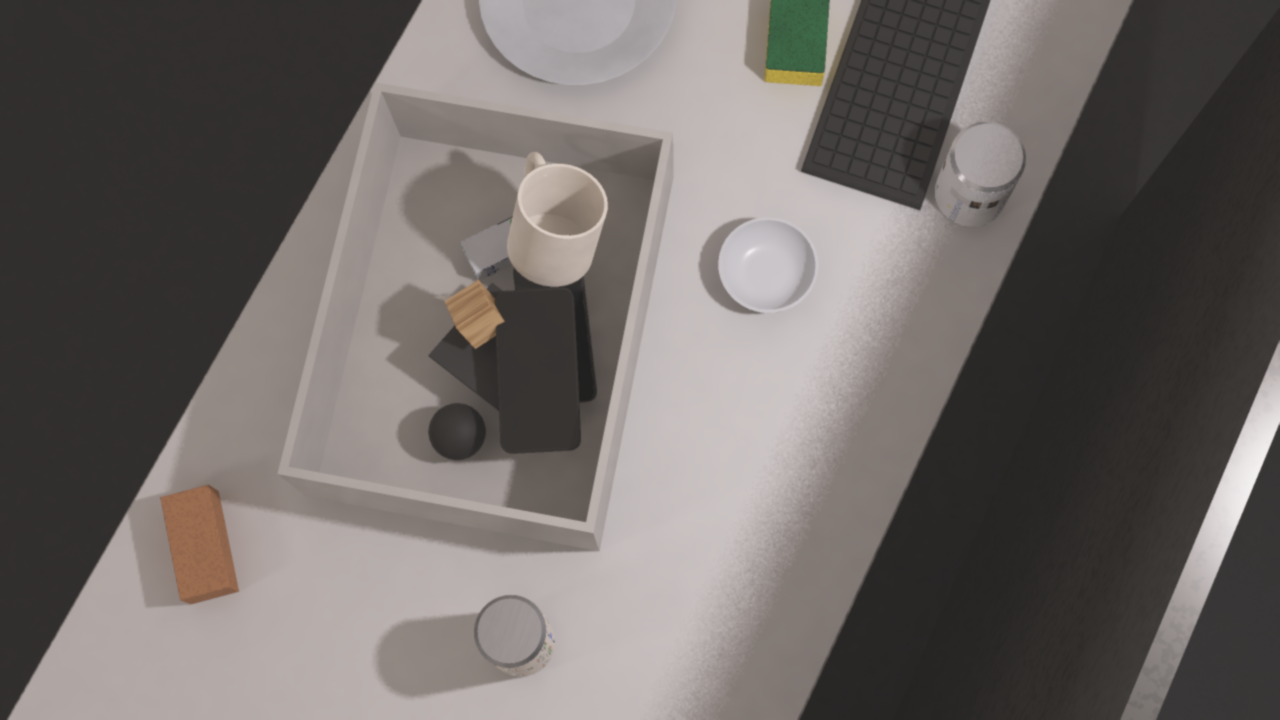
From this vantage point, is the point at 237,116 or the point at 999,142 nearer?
the point at 999,142

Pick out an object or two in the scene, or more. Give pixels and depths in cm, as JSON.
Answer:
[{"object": "box", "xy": [199, 544], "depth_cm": 161.6}, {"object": "can", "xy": [514, 635], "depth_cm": 150.4}]

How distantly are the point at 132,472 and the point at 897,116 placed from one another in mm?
1377

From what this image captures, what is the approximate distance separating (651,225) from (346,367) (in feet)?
1.15

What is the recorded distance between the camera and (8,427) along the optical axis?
8.375 ft

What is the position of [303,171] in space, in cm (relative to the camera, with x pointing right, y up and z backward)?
(-53.5, 30.0, -264.6)

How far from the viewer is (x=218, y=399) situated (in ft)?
5.55

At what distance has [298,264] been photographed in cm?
172.6

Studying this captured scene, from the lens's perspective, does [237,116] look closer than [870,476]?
No

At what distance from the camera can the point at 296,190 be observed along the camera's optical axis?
2.64 meters

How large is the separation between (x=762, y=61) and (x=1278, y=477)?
3.928ft

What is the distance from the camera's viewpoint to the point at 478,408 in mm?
1680

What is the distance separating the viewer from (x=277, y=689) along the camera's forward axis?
5.307 feet

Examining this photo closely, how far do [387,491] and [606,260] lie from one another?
0.35 m

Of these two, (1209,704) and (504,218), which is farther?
(1209,704)

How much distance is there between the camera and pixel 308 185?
264.0cm

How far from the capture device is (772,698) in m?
1.60

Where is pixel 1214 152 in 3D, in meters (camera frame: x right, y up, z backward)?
(0.645, 0.233, -1.868)
